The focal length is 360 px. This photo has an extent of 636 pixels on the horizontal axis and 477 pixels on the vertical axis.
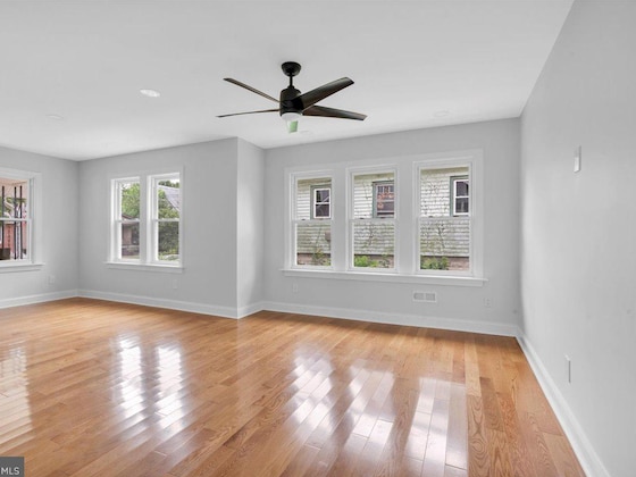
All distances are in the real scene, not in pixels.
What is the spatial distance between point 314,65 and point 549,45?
5.74ft

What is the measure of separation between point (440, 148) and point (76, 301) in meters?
6.49

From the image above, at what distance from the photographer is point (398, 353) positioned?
365 cm

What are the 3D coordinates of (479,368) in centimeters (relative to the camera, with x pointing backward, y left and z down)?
(-327, -146, 117)

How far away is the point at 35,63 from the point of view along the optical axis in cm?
288

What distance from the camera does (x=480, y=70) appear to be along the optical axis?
10.3ft

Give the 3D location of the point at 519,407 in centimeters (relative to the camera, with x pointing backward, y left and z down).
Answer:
(-255, -141, 118)

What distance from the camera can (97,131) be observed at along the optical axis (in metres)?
4.79

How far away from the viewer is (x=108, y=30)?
2431 millimetres

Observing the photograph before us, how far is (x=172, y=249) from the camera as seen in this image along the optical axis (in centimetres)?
593

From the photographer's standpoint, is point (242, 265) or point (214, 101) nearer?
point (214, 101)

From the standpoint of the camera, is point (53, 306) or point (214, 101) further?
point (53, 306)

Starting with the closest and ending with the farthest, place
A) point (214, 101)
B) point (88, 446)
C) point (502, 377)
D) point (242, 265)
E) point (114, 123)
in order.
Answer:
point (88, 446)
point (502, 377)
point (214, 101)
point (114, 123)
point (242, 265)

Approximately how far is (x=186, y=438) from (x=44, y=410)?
112 cm

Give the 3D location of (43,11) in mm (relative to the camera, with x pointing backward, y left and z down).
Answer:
(-2219, 1725, -1423)

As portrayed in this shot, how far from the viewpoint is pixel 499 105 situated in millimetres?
3921

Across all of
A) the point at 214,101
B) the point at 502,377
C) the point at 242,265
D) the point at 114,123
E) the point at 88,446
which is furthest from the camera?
the point at 242,265

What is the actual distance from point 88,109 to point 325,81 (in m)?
2.75

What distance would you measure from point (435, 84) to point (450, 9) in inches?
45.6

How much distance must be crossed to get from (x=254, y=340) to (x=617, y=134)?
3.59 m

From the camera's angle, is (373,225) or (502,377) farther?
(373,225)

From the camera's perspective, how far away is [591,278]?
75.5 inches

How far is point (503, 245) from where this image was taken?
4416mm
